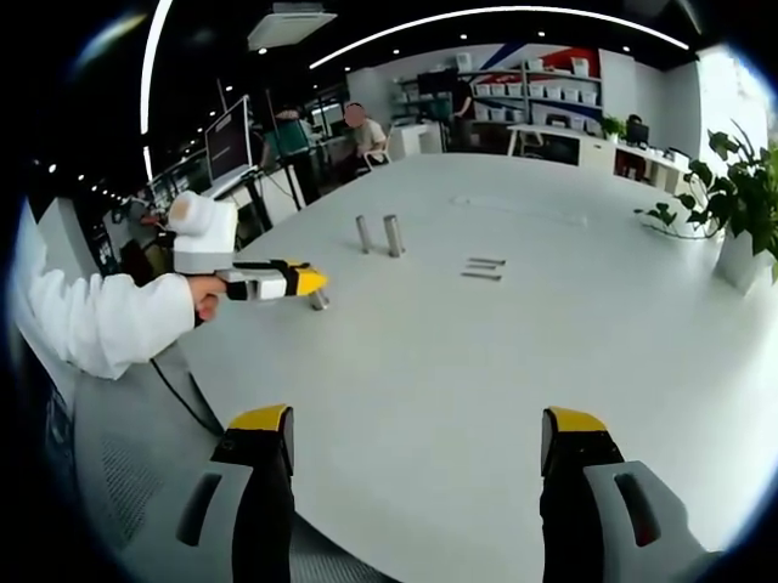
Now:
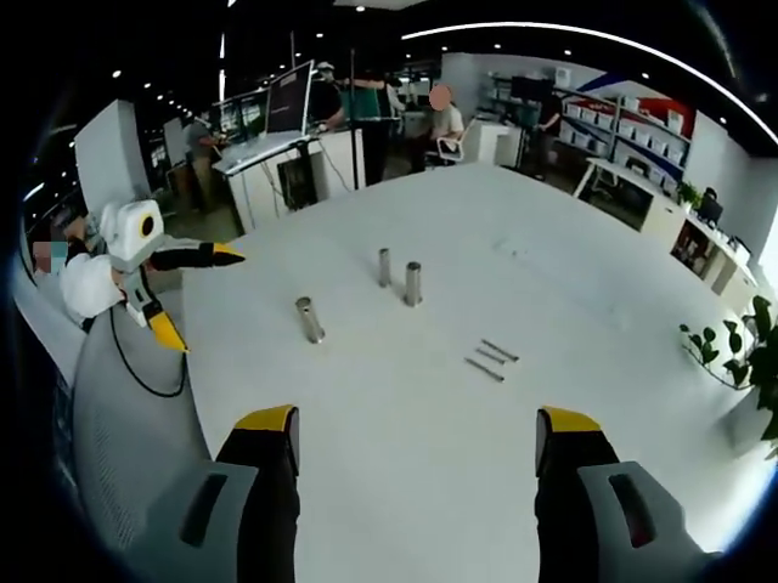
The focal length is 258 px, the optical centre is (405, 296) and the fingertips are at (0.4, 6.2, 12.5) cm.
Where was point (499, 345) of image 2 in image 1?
[485, 258]
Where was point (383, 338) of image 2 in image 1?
[383, 284]
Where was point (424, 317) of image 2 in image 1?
[412, 261]
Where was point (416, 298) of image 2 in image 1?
[399, 248]
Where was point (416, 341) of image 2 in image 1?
[413, 277]
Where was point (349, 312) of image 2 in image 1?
[345, 279]
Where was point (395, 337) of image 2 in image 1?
[393, 280]
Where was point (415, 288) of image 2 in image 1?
[396, 237]
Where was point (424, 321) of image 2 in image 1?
[413, 264]
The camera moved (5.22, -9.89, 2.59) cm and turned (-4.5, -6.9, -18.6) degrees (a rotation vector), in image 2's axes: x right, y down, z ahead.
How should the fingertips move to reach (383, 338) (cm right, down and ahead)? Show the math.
Match in image 1: (383, 284)
Lens distortion: small
With the camera's turn undone = (383, 284) rotated by (4.5, 6.9, 18.6) degrees = (422, 263)
Disparity in y = 263 - 338 = -75 px
Pixels from centre = 263 - 296 = -33 px
Depth = (focal length · move down - pixels from centre · move ahead) / disparity = (258 · (-9.89) - (-33) · 2.59) / (-75) = (-2551.62 - (-85.47)) / (-75) = -2466.15 / (-75) = 32.9 cm
Right of the camera = (x - centre x) · depth / focal length = (383 - 405) · 32.9 / 258 = -2.8 cm
Down from the camera = (y - centre y) · depth / focal length = (338 - 296) · 32.9 / 258 = 5.4 cm
From the fingertips = (right, down, depth) - fingertips = (-2.8, 5.4, 32.9) - (0.4, 6.2, 12.5) = (-3.2, -0.8, 20.4) cm
Between the fingers? no
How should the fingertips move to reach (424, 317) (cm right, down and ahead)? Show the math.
Match in image 1: (412, 261)
Lens distortion: small
With the camera's turn undone = (412, 261) rotated by (4.5, 6.9, 18.6) degrees = (458, 249)
Disparity in y = 249 - 317 = -68 px
Pixels from centre = 249 - 296 = -47 px
Depth = (focal length · move down - pixels from centre · move ahead) / disparity = (258 · (-9.89) - (-47) · 2.59) / (-68) = (-2551.62 - (-121.73)) / (-68) = -2429.89 / (-68) = 35.7 cm
Right of the camera = (x - centre x) · depth / focal length = (424 - 405) · 35.7 / 258 = 2.6 cm
Down from the camera = (y - centre y) · depth / focal length = (317 - 296) · 35.7 / 258 = 2.9 cm
From the fingertips = (right, down, depth) - fingertips = (2.6, 2.9, 35.7) - (0.4, 6.2, 12.5) = (2.2, -3.3, 23.2) cm
Between the fingers? no
